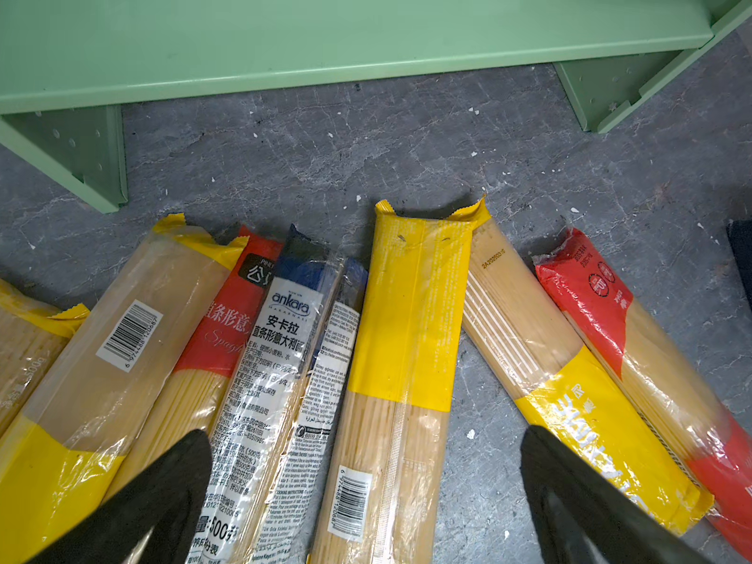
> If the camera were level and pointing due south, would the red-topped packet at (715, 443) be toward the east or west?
west
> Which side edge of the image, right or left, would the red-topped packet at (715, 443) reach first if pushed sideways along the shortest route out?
right
